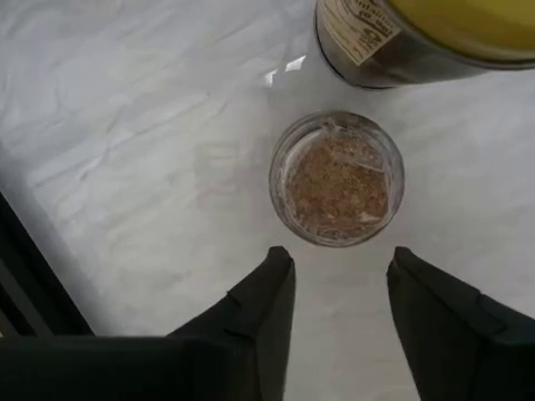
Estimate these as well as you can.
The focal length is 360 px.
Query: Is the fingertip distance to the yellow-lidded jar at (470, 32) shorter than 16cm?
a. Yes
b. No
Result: a. Yes
